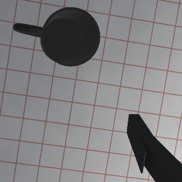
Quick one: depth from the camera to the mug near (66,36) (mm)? Approx. 408 millimetres.
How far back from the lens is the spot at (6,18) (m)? Approx. 0.392 metres.
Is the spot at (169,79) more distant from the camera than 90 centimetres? No.
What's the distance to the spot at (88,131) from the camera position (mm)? Approx. 438 millimetres.
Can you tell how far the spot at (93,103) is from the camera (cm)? Approx. 43.3 centimetres.
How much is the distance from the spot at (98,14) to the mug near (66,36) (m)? Approx. 0.057 metres.
